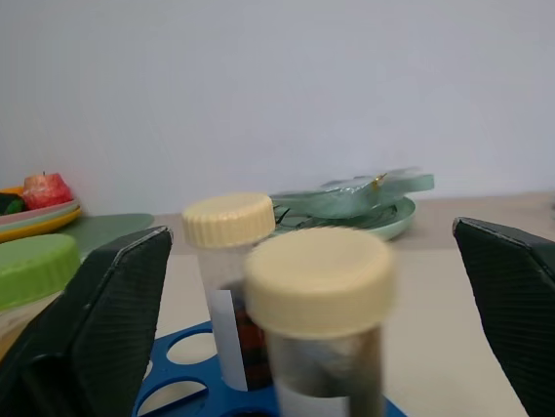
| the spot at pixel (134,334) distance from lens | 2.9 inches |
| the spot at pixel (218,243) distance from lens | 5.4 inches |
| the spot at pixel (385,300) distance from lens | 3.5 inches |
| the spot at pixel (534,266) distance from lens | 2.7 inches |
| the spot at pixel (368,301) distance from lens | 3.4 inches |
| the spot at pixel (336,222) distance from lens | 17.5 inches |
| depth reading for the spot at pixel (543,297) | 2.6 inches |
| the spot at pixel (336,222) to the spot at pixel (534,266) dist | 14.8 inches |
